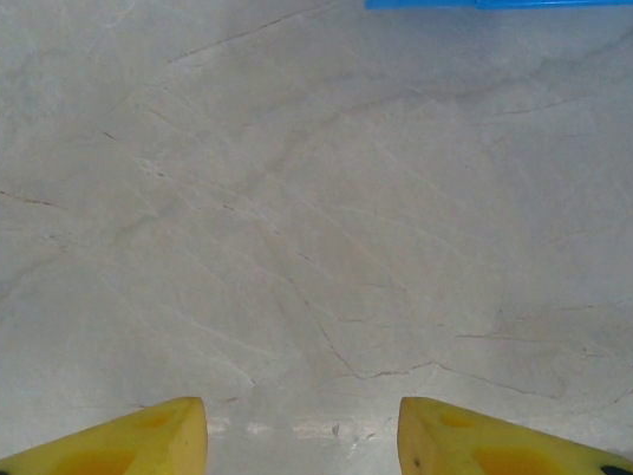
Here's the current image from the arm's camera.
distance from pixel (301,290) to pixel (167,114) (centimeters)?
~9.5 cm

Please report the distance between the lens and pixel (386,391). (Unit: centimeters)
Maybe 21.2 cm.

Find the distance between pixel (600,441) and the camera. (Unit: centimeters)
Somewhere near 21.8 cm.

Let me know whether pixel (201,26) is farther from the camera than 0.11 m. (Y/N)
Y

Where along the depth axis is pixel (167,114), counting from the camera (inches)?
7.7 in.

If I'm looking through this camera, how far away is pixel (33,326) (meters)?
I'd say 0.204 m.

